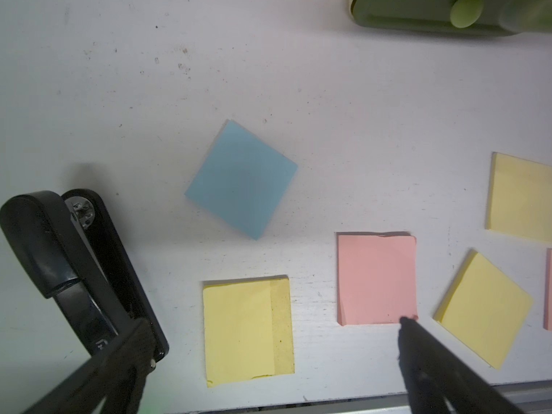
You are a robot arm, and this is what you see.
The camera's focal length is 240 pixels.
### Which side of the light blue sticky note at x=239, y=185, left or right, should a spoon go if it must sit between the light blue sticky note at x=239, y=185 and the pink note at x=377, y=295 in the picture?
right

### Treating the image as a 2D array with row 0 at the bottom, is the pink note at x=377, y=295 in a lower-numbered row than the light blue sticky note at x=239, y=185?
yes

### Is more or less of the pink note at x=377, y=295 found on the photo's right half than on its left half?
more

### If pixel rows were numbered from the bottom of the photo upward, which of the light blue sticky note at x=239, y=185 or the pink note at x=377, y=295 would sit on a higher-numbered row?
the light blue sticky note

